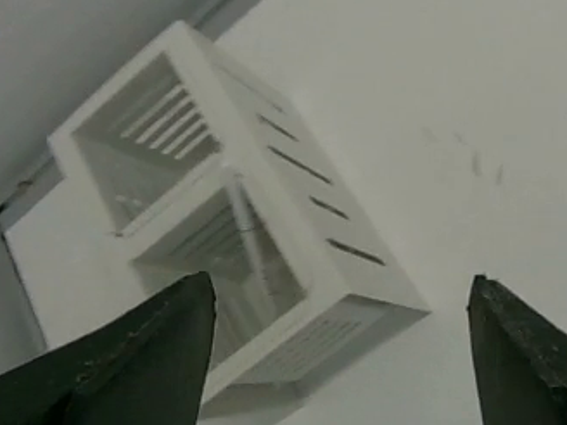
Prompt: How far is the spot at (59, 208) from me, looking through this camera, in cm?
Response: Roughly 58.7 cm.

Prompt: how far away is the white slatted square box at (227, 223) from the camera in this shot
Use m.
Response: It's 0.379 m away.

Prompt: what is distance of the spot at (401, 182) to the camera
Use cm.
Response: I'd say 43.6 cm.

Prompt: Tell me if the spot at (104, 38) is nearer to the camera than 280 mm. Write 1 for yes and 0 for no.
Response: 0

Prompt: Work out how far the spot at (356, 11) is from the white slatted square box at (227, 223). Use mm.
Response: Best guess: 197 mm.

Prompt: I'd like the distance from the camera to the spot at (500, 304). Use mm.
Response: Somewhere near 119 mm.

